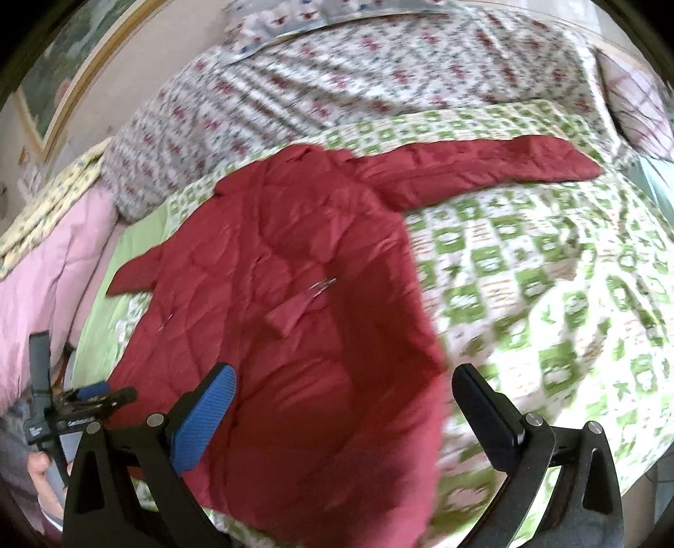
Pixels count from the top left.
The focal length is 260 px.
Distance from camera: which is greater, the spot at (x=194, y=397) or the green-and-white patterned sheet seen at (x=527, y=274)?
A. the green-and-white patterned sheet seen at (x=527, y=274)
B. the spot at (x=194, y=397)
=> A
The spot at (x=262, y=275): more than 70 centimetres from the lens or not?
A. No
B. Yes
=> A
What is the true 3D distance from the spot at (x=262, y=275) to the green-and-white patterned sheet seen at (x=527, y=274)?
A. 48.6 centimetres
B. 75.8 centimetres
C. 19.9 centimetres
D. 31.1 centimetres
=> D
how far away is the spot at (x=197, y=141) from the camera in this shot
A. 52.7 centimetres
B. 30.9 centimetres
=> A
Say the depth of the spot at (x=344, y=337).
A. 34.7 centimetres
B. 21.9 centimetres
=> B
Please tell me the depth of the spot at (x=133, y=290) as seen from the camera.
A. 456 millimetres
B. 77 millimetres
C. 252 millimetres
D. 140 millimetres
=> A
